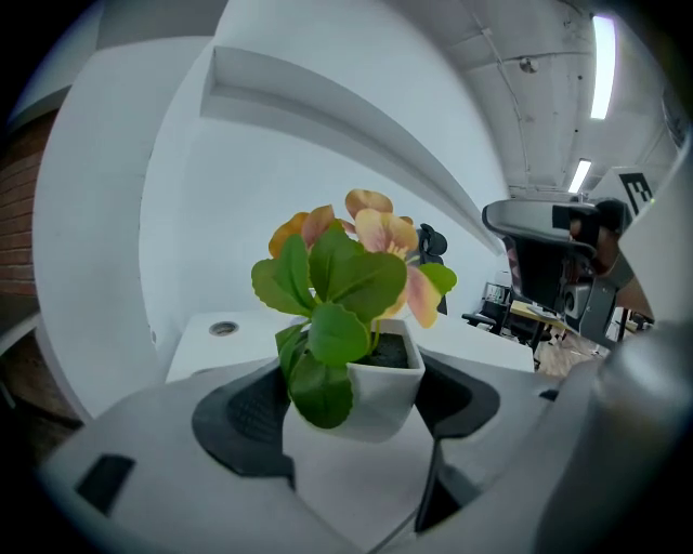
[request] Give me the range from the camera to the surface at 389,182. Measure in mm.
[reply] 733 millimeters or so.
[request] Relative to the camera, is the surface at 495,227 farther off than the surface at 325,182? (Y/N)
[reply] N
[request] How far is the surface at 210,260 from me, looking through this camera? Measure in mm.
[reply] Estimated at 402 millimeters.
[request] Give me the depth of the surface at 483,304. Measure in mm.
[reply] The depth is 2726 millimeters.
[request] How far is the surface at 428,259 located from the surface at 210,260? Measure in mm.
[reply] It's about 930 millimeters.
